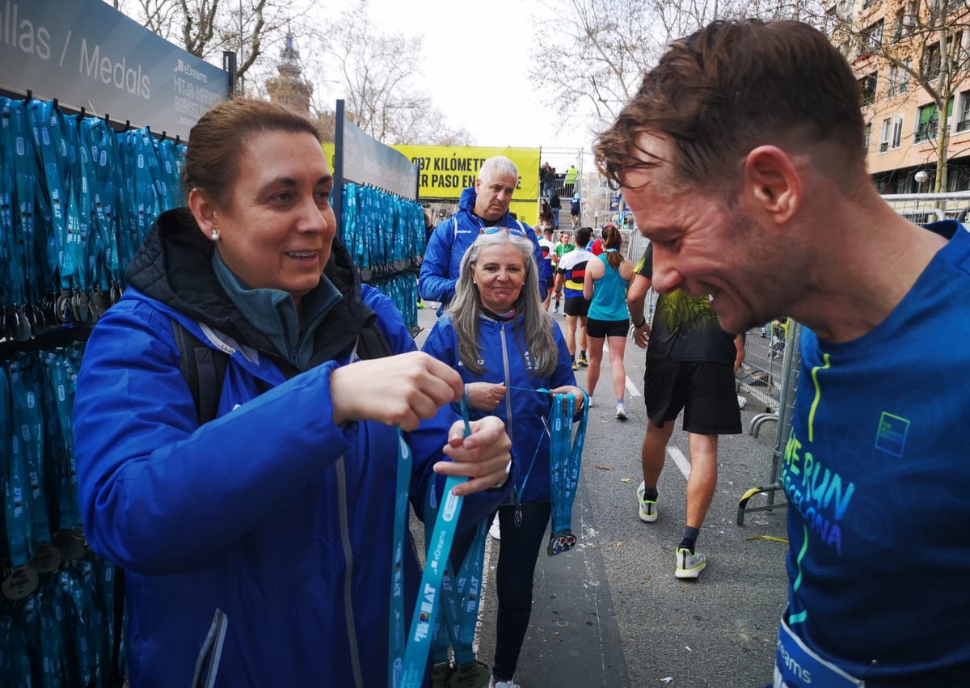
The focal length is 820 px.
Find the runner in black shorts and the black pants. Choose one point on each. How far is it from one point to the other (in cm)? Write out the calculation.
Runner in black shorts: pixel (690, 390), depth: about 386.3 cm
Black pants: pixel (517, 581), depth: about 280.6 cm
Offset across the image: about 103.9 cm
Depth offset = 386.3 - 280.6 = 105.7 cm
Straight-line distance = sqrt(offset across the image^2 + depth offset^2) = sqrt(103.9^2 + 105.7^2) = 148.2 cm
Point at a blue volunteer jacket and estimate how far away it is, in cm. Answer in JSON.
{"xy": [516, 400], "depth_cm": 286.2}
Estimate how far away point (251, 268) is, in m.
1.818
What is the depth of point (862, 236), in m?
1.558
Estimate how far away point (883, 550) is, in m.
1.517
